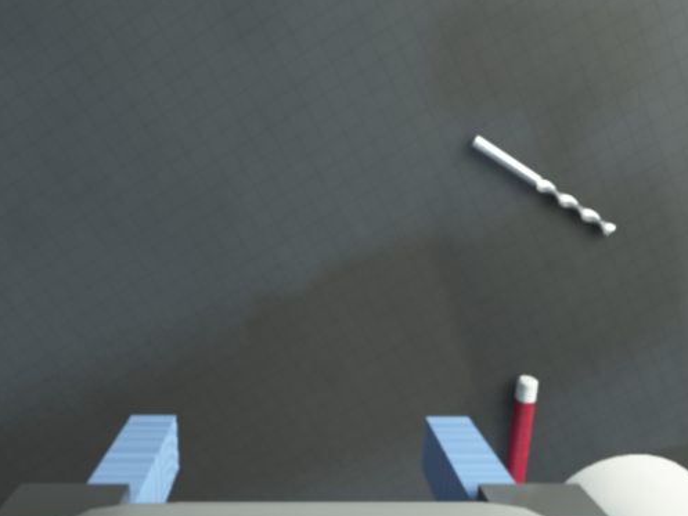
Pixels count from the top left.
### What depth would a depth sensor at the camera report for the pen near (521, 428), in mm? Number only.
203

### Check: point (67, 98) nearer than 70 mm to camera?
no

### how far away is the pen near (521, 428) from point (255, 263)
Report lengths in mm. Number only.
139

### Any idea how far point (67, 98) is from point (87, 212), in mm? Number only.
43

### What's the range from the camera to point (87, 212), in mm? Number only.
173

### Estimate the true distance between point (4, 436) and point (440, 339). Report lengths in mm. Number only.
201

